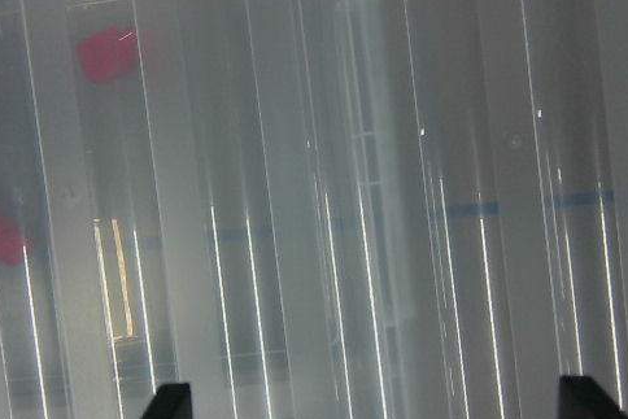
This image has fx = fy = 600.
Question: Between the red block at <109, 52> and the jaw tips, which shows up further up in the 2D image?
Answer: The red block at <109, 52>.

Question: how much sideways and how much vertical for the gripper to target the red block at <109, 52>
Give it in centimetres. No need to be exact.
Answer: 20 centimetres left and 12 centimetres up.

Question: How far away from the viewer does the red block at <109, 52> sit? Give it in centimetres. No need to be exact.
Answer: About 51 centimetres.

